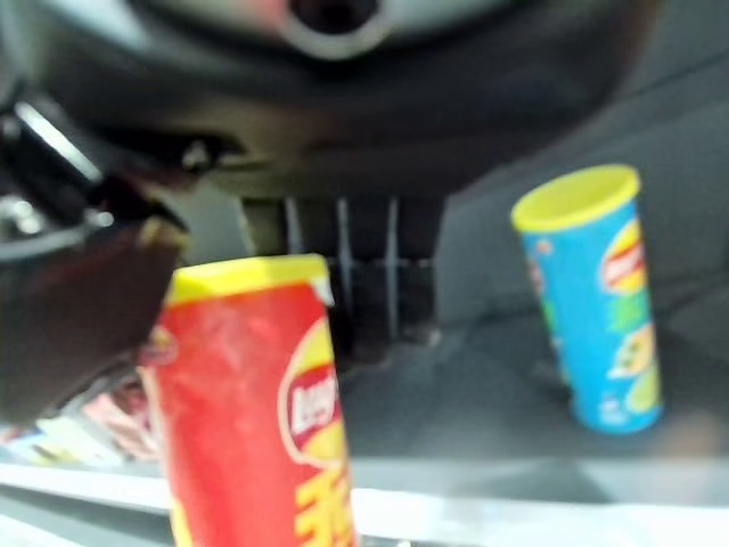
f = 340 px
1. Is the camera closer to the point at (x=694, y=111) than to the point at (x=259, y=531)?
Nope
2. If you measured straight from the point at (x=310, y=319) to the point at (x=80, y=367) with a ruler, what would you get? No need to be exact. Spell it out.
Two inches
3. What is the depth value of the point at (x=179, y=339)? No need to be exact. Spell it out.
Four inches
